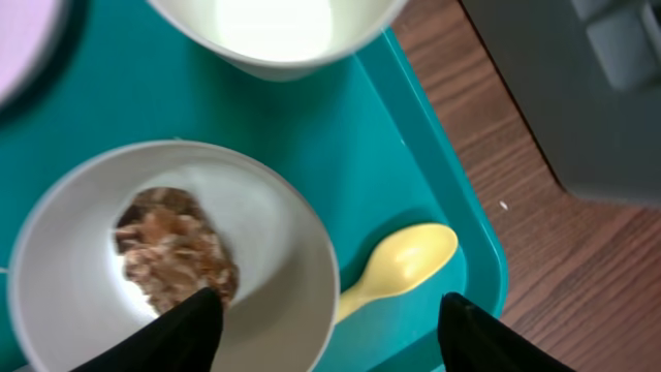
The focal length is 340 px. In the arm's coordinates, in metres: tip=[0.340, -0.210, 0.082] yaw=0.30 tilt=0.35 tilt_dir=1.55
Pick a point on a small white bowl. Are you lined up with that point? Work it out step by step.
Small white bowl: at (76, 313)
Where the gripper would land: (316, 253)
Error right in the picture ≈ -0.098 m
Error up in the picture ≈ -0.023 m
Picture right, in the arm's axes = (cos(yaw), sin(yaw)) = (cos(0.30), sin(0.30)) = (0.955, 0.296)
Picture up, in the arm's axes = (-sin(yaw), cos(yaw)) = (-0.296, 0.955)
Move = error right × picture right + error up × picture up = -0.098 × (0.955, 0.296) + (-0.023) × (-0.296, 0.955) = (-0.087, -0.051) m
Target = tip + move = (0.340, -0.210) + (-0.087, -0.051) = (0.253, -0.261) m
Length of the move = √((-0.087)² + (-0.051)²) = 0.101 m
Lined up (within 0.02 m)? 0.101 ≥ 0.02, so no
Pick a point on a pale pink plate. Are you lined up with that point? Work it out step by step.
Pale pink plate: at (37, 19)
Where the gripper would land: (316, 253)
Error right in the picture ≈ -0.121 m
Error up in the picture ≈ 0.100 m
Picture right, in the arm's axes = (cos(yaw), sin(yaw)) = (cos(0.30), sin(0.30)) = (0.955, 0.296)
Picture up, in the arm's axes = (-sin(yaw), cos(yaw)) = (-0.296, 0.955)
Move = error right × picture right + error up × picture up = -0.121 × (0.955, 0.296) + 0.100 × (-0.296, 0.955) = (-0.145, 0.060) m
Target = tip + move = (0.340, -0.210) + (-0.145, 0.060) = (0.195, -0.150) m
Length of the move = √((-0.145)² + 0.060²) = 0.157 m
Lined up (within 0.02 m)? 0.157 ≥ 0.02, so no
